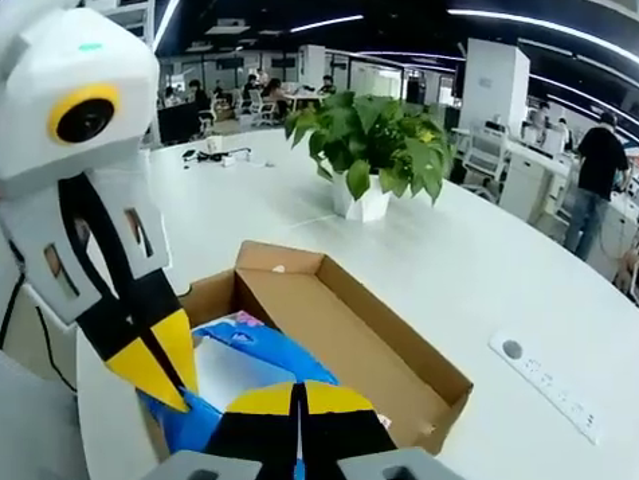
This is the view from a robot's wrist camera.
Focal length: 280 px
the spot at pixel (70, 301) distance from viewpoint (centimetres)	8
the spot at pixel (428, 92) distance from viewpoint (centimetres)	527
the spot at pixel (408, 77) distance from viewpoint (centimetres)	547
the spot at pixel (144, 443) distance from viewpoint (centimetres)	21
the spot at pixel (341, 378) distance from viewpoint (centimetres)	24
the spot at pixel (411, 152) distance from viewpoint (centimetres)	49
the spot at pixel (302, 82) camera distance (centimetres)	593
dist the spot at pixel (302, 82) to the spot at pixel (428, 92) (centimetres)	288
